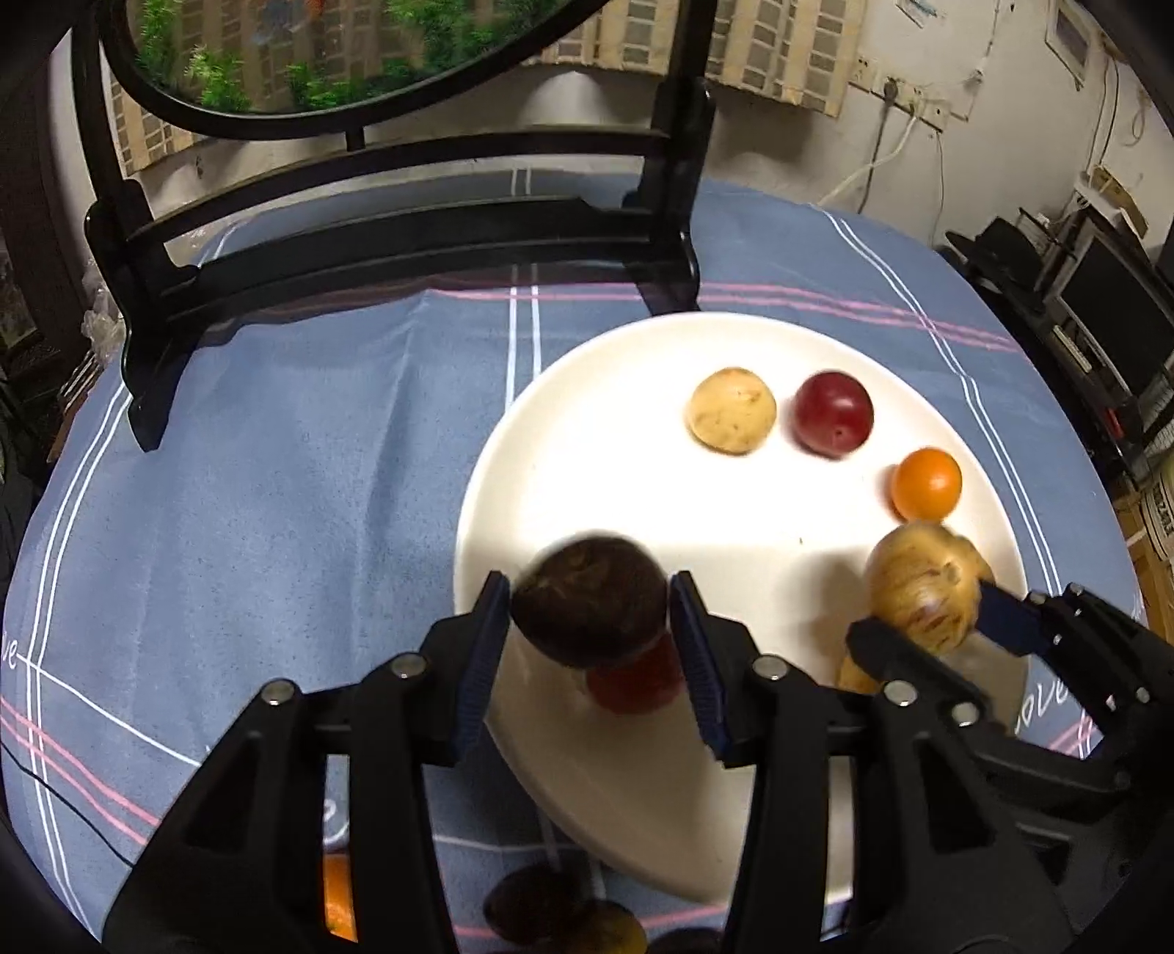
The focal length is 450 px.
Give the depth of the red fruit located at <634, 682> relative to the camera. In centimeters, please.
11.8 cm
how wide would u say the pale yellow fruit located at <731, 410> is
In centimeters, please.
3.7 cm
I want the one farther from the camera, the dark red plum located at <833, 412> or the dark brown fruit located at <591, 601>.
the dark red plum
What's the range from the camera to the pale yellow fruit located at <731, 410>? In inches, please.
6.9 in
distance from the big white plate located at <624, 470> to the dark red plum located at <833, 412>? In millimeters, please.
97 mm
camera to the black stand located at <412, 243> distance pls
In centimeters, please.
21.8 cm
